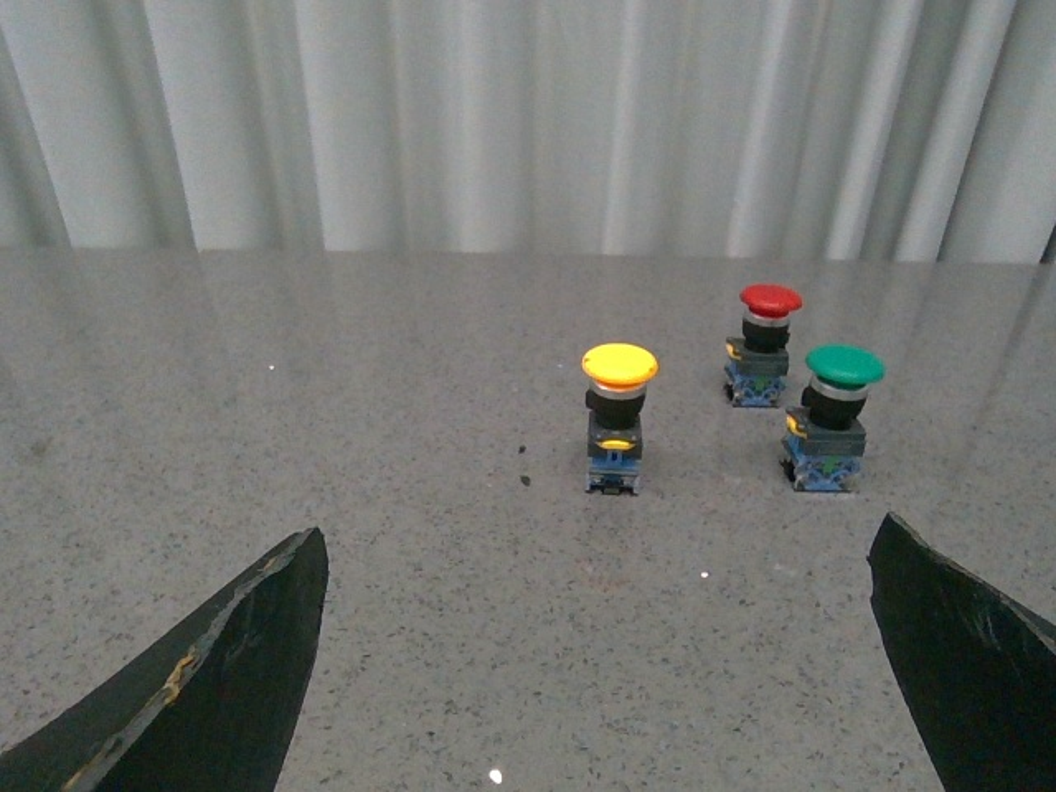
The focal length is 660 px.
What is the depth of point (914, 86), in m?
0.66
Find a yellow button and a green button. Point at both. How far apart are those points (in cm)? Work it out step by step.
Yellow button: pixel (611, 363), depth: about 32.9 cm
Green button: pixel (845, 367), depth: about 33.2 cm
Difference across the image: about 11.9 cm
Depth difference = 33.2 - 32.9 = 0.3 cm
Distance = sqrt(difference across the image^2 + depth difference^2) = sqrt(11.9^2 + 0.3^2) = 11.9 cm
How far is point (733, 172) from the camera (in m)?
0.71
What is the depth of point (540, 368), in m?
0.49
